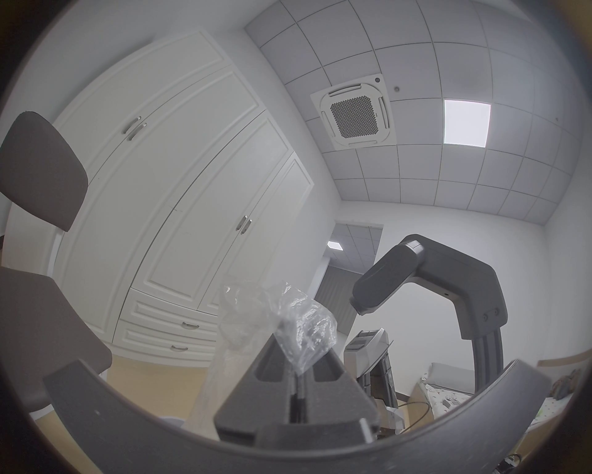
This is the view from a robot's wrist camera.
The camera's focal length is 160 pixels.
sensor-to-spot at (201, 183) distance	74 cm.
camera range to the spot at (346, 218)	303 cm.
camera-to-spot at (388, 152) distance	183 cm.
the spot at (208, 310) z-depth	87 cm.
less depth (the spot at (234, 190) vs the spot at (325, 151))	The spot at (234, 190).
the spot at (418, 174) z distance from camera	185 cm.
